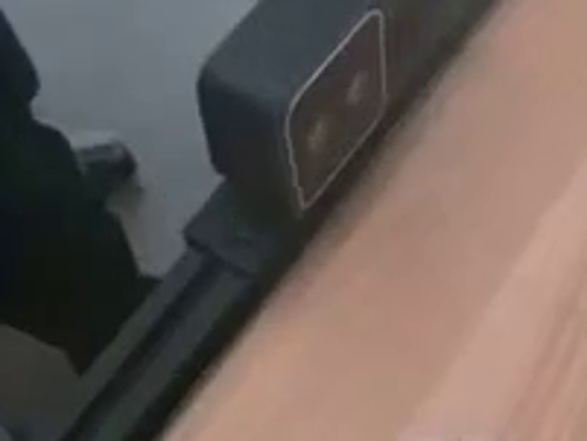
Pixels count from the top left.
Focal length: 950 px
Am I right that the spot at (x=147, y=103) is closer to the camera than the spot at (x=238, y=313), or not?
No.

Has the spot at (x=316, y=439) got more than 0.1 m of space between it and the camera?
Yes.

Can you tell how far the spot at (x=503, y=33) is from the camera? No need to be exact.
0.31 m.

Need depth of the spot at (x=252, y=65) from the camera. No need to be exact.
0.24 m.

